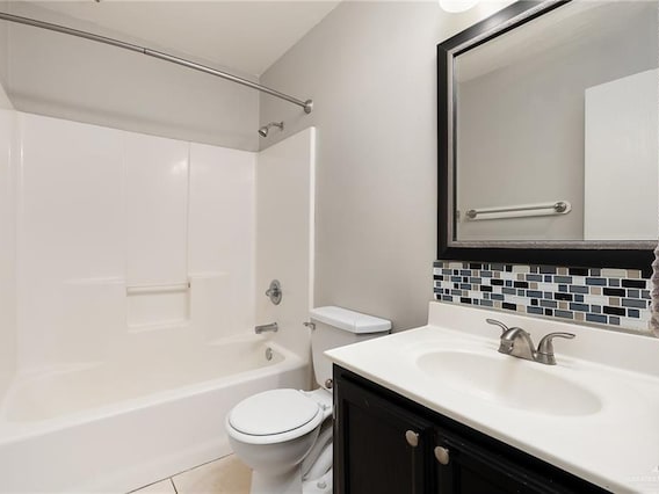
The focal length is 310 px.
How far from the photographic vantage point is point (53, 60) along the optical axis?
186 centimetres

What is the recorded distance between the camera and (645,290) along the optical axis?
0.81 metres

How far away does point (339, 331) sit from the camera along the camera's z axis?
1.49 meters

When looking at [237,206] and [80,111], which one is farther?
[237,206]

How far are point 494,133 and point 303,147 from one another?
1166 millimetres

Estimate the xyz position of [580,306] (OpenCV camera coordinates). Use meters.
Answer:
(0.72, 0.17, 0.92)

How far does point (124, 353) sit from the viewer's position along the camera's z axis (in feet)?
6.67

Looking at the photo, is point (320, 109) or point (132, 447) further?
point (320, 109)

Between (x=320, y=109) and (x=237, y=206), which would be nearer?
(x=320, y=109)

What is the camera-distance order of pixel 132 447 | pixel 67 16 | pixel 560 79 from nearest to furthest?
pixel 560 79, pixel 132 447, pixel 67 16

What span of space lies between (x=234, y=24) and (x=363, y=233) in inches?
61.7

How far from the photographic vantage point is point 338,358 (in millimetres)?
931

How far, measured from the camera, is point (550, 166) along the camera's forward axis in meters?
1.01

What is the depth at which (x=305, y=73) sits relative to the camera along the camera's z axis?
2040 mm

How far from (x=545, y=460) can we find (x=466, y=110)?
1110 mm

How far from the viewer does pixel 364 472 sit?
0.87 m

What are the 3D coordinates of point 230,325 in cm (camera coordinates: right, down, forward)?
(-78, 61, 245)

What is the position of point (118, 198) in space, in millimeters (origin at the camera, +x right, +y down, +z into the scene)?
(-1378, -315, 2028)

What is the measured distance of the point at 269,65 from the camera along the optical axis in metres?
2.42

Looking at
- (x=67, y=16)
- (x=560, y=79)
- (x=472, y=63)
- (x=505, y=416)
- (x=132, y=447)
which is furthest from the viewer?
(x=67, y=16)

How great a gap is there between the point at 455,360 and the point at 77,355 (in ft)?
7.04

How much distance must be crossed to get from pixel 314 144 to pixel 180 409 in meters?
1.62

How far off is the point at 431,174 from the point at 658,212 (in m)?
0.67
